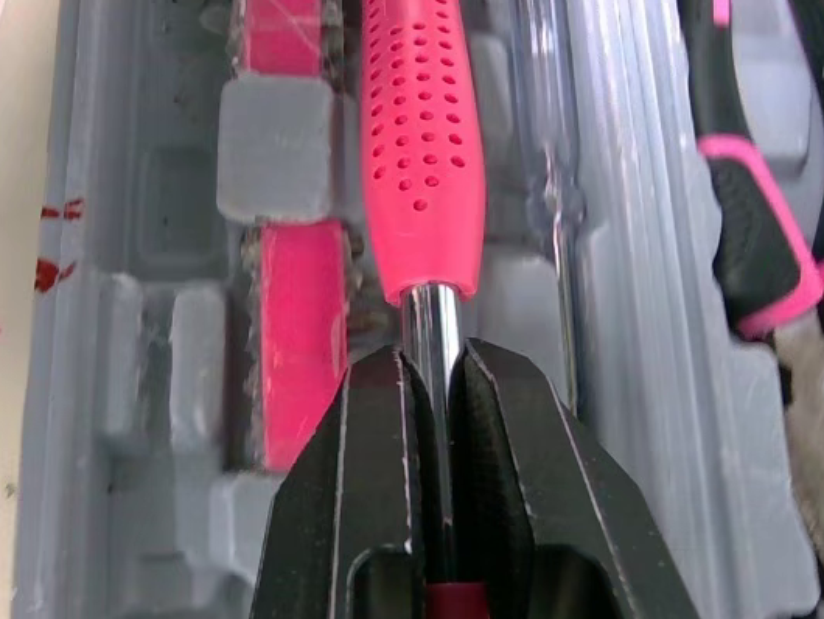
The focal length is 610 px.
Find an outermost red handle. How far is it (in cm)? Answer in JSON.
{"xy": [422, 139], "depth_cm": 10.7}
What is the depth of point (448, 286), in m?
0.097
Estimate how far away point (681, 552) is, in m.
0.112
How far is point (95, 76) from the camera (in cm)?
11.8
